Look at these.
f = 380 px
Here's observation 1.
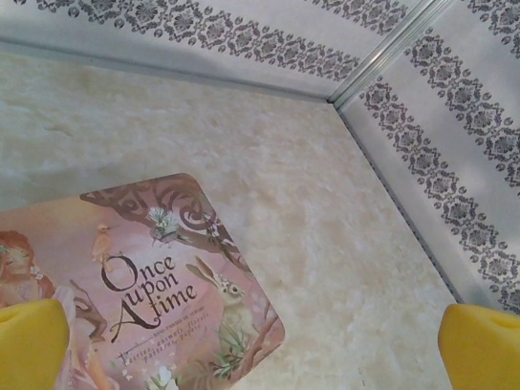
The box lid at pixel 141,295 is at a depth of 271 millimetres.
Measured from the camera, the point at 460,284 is 742 millimetres away.
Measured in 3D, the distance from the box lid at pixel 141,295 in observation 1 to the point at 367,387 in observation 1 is 325 millimetres.
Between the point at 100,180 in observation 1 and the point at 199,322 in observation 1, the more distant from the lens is the point at 100,180 in observation 1.
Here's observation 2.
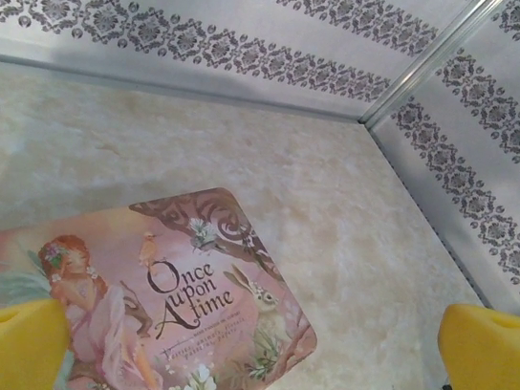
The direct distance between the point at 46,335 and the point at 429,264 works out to 681 millimetres.
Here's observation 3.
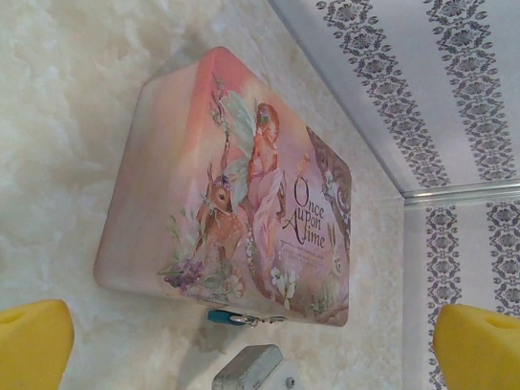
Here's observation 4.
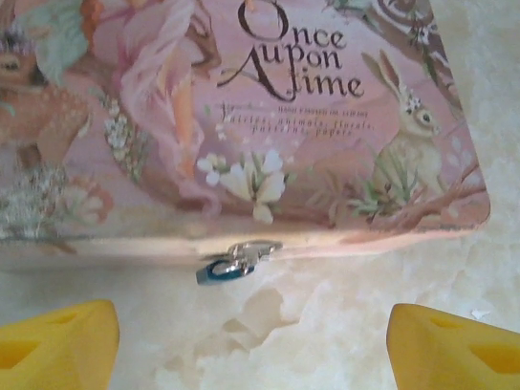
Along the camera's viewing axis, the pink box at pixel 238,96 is 164 millimetres out.
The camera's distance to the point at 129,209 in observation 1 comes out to 303 millimetres.
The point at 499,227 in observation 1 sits 691 millimetres from the camera.
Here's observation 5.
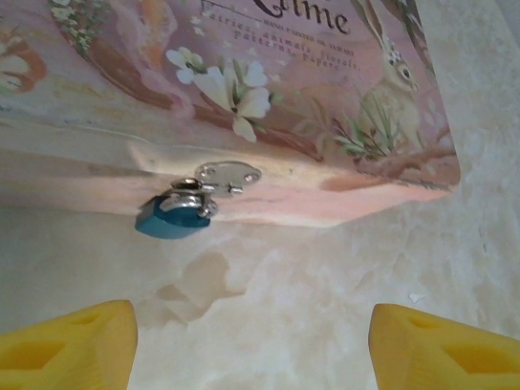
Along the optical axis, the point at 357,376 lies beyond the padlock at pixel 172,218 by 76 millimetres.
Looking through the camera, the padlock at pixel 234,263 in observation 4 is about 165 millimetres away.
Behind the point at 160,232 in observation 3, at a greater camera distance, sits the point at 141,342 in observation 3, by 60 millimetres.
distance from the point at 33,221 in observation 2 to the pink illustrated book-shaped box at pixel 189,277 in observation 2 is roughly 169 millimetres
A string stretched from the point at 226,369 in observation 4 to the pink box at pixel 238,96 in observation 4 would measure 146 millimetres.
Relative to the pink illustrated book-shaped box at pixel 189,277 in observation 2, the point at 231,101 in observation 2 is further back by 354 millimetres.
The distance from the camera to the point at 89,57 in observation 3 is 275 millimetres.
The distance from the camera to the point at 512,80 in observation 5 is 493 millimetres.
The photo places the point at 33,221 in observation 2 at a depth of 351 millimetres.
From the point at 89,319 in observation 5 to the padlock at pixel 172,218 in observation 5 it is 66 millimetres.
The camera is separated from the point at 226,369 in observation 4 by 207 millimetres.
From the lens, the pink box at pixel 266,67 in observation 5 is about 132 millimetres away.
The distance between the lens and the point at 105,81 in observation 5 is 97 millimetres.
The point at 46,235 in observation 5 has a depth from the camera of 155 millimetres.
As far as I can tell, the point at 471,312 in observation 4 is 267 millimetres from the camera.
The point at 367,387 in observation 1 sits 457 millimetres from the camera.
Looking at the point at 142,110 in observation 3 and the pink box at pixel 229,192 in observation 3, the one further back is the point at 142,110 in observation 3.
